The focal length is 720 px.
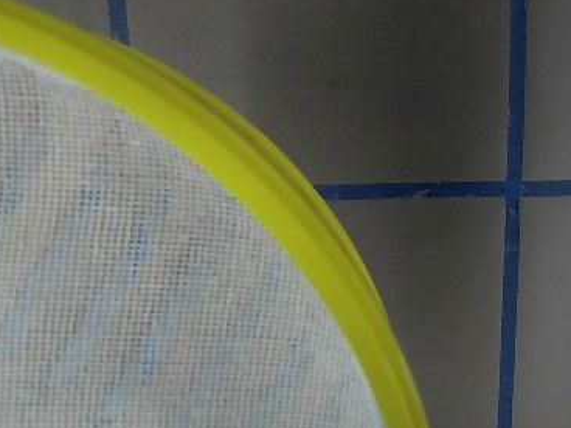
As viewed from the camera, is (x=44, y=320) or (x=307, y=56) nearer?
(x=44, y=320)

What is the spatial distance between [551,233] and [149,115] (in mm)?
387

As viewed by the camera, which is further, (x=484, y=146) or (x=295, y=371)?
(x=484, y=146)

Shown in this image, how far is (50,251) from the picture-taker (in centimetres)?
15.2

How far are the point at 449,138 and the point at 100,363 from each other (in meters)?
0.33

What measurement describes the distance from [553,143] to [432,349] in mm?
154

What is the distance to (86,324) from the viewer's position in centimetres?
15.5

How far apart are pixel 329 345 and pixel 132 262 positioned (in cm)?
4.3

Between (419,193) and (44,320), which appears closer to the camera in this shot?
(44,320)

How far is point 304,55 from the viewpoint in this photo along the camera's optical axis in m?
0.44

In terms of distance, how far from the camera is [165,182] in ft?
0.47

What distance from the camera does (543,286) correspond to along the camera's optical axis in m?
0.46

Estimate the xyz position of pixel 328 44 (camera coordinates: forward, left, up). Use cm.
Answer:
(43.7, -2.6, 10.1)

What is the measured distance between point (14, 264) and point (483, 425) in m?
0.40

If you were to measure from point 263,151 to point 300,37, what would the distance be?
0.33 m

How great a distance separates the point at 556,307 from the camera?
0.46 meters

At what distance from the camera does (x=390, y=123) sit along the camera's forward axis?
1.454ft

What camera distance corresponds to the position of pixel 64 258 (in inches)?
5.97

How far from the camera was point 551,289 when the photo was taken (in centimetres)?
45.6

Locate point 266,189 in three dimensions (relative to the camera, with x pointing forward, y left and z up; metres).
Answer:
(0.116, 0.003, 0.004)

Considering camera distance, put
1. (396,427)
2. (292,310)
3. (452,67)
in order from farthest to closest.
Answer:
(452,67) > (292,310) > (396,427)

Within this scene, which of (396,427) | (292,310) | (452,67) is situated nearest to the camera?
(396,427)

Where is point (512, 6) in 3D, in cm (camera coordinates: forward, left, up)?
(42.9, -13.6, 12.4)
